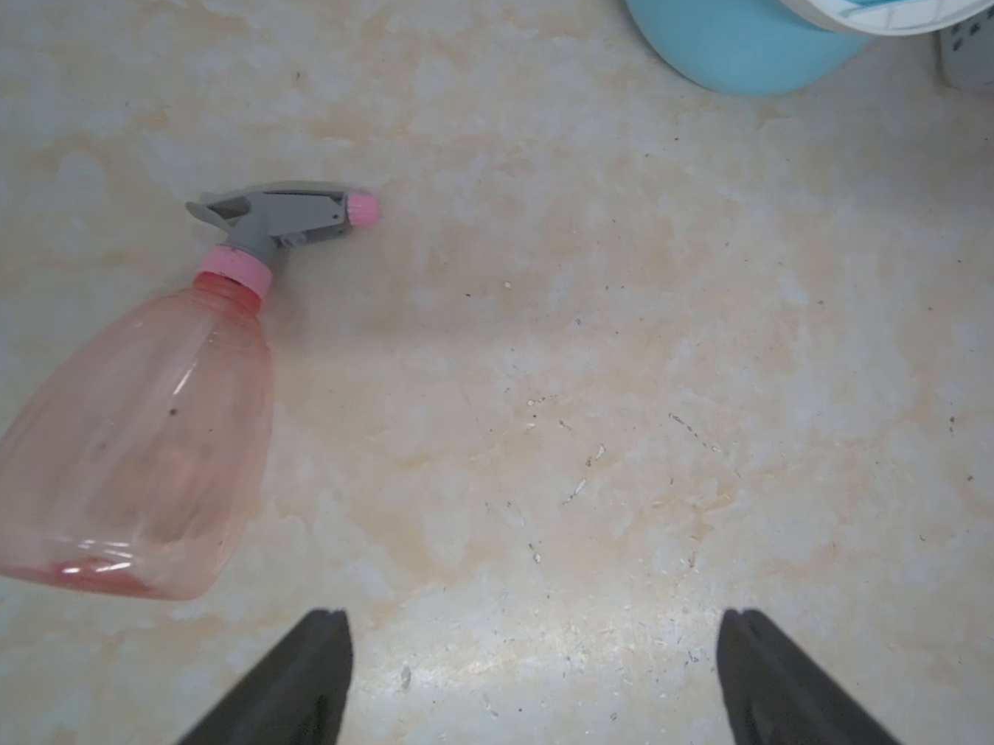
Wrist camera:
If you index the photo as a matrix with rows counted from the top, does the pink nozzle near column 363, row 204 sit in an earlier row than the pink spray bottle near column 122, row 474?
yes
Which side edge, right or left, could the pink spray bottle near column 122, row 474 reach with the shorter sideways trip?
left
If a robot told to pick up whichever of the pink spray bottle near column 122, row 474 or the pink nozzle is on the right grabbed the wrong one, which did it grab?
the pink spray bottle
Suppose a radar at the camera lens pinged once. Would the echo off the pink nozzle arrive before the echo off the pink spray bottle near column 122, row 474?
no
